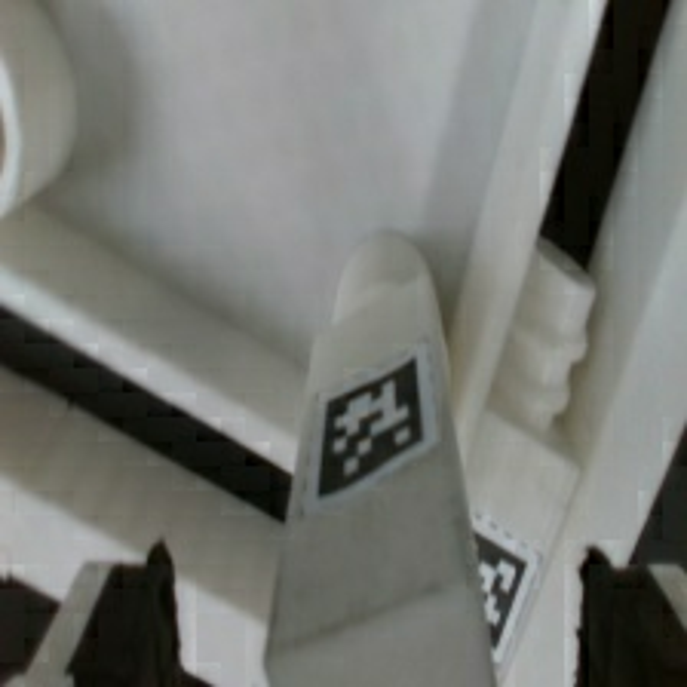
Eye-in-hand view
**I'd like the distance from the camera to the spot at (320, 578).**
79 mm

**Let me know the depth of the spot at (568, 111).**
120 mm

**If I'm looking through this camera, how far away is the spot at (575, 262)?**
157 mm

